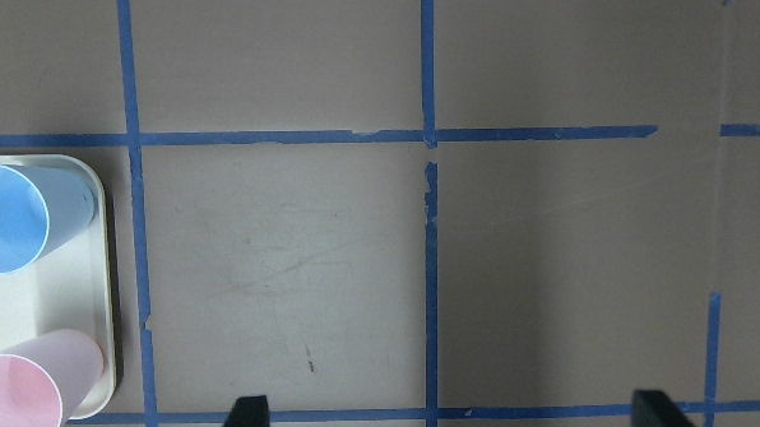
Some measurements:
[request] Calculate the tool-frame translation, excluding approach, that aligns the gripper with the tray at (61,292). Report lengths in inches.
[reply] left: 11.7 in / down: 2.4 in
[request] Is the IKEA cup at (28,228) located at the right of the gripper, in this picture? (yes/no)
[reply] no
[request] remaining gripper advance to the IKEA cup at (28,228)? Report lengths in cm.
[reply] about 29.6 cm
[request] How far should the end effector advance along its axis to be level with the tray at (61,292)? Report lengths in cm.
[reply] about 32.7 cm
